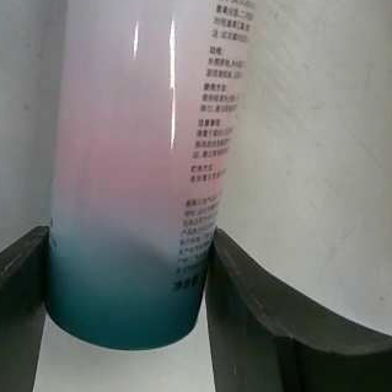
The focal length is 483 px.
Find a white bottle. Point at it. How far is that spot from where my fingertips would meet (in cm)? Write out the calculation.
Where the fingertips would meet: pixel (128, 239), depth ≈ 14.9 cm
White bottle: pixel (149, 104), depth ≈ 10.6 cm
Ahead = object depth − fingertip depth = 10.6 − 14.9 = -4.3 cm
Right of the fingertips ≈ 0.6 cm
Down from the fingertips ≈ -3.4 cm
Distance = √(ahead² + right² + down²) = √((-4.3)² + 0.6² + (-3.4)²) = 5.5 cm
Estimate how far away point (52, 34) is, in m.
0.136
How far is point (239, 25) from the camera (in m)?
0.110
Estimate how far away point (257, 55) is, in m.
0.149
